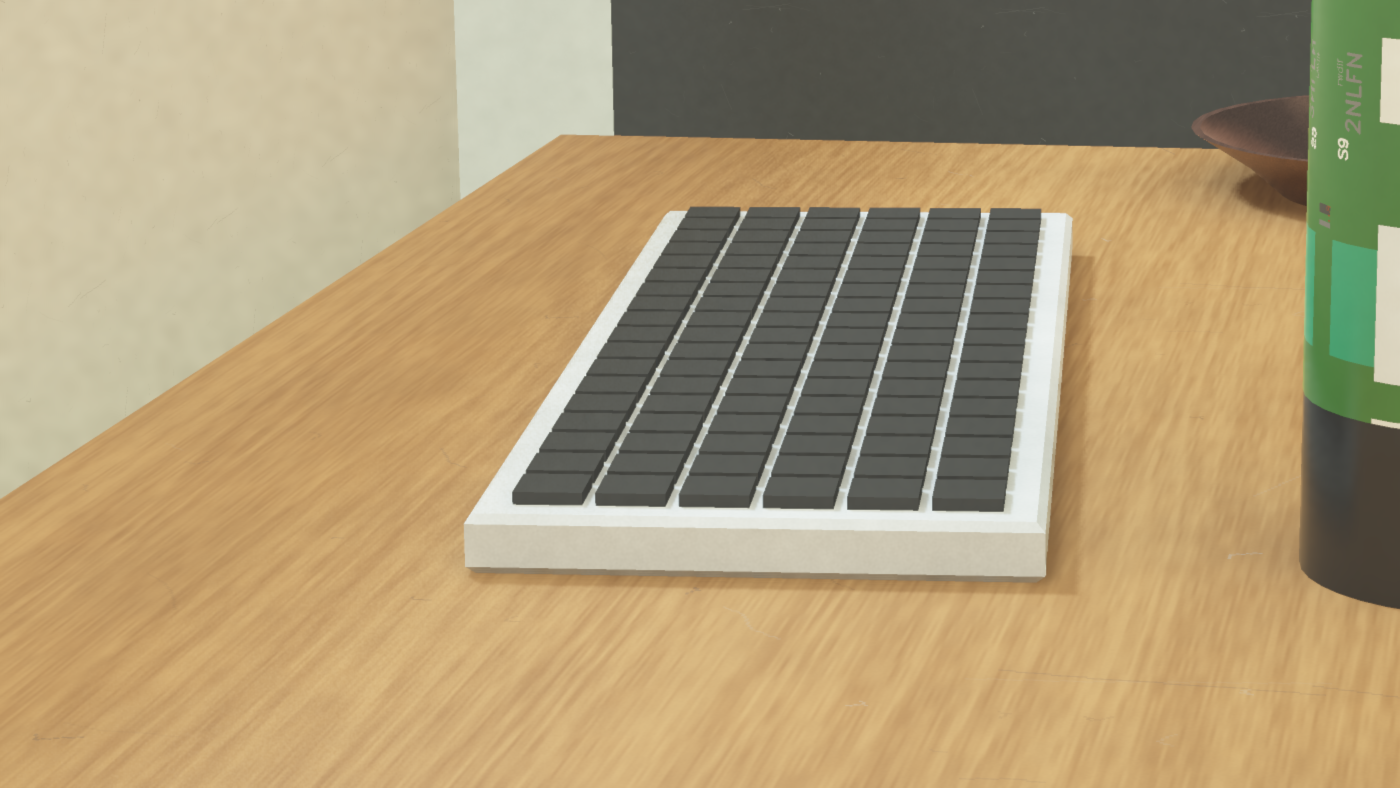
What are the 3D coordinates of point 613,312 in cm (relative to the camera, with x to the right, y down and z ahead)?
(-2.4, -2.3, 100.6)

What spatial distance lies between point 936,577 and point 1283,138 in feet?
1.684

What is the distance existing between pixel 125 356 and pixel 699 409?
0.255m

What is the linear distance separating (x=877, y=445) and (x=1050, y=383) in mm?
86

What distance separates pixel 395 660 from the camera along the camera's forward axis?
75.0 cm

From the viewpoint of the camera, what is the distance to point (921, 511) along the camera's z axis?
803 millimetres

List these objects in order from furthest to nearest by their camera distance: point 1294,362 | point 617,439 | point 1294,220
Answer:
point 1294,220 > point 1294,362 > point 617,439

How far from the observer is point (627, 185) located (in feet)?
4.165

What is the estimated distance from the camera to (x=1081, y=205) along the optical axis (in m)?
1.219

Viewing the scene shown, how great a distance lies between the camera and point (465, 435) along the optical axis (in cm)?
93.1

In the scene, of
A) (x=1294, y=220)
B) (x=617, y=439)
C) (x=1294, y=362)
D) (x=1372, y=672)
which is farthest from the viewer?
(x=1294, y=220)

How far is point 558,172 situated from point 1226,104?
30.2 centimetres

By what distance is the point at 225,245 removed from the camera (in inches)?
45.34

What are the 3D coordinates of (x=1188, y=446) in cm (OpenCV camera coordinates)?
(12.3, 1.3, 90.8)

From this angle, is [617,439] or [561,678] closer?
[561,678]

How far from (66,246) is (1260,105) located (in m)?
0.462

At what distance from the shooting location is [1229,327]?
1037mm

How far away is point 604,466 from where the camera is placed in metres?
0.845

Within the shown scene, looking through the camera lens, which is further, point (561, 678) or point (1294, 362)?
point (1294, 362)

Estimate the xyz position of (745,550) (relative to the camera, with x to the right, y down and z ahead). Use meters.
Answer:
(0.010, 0.035, 0.800)

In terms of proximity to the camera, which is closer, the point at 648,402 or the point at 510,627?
the point at 510,627

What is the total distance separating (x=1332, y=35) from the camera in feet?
2.499

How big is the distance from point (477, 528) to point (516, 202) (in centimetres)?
44.7
